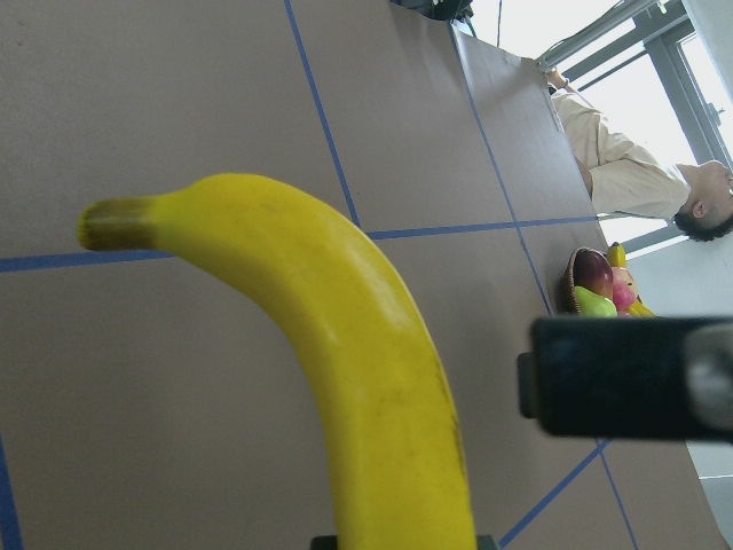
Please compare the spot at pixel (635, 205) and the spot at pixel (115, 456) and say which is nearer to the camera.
the spot at pixel (115, 456)
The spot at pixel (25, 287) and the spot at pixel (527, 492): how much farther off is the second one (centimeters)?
32.8 cm
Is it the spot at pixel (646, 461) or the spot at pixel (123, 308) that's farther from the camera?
the spot at pixel (646, 461)
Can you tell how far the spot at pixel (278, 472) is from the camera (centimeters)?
46.5 cm
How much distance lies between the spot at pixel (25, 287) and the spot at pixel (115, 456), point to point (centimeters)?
13.6 cm
